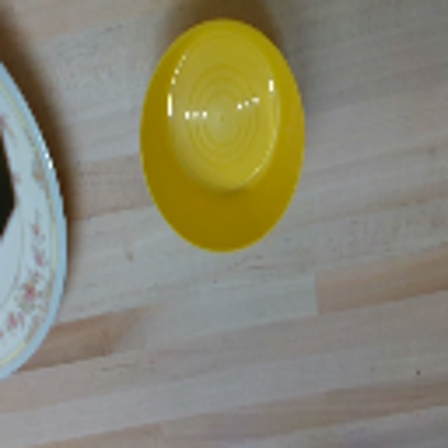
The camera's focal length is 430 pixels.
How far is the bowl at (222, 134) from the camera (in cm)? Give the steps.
True size ≈ 12.4 cm
Opposite edges: (141, 136), (302, 136)
Apparent size = 302 - 141 = 161 px
Depth = focal length × true size / apparent size = 430 × 12.4 / 161 = 33.1 cm
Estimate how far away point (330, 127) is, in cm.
35.4
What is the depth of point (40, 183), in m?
0.364
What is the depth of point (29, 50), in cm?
33.9
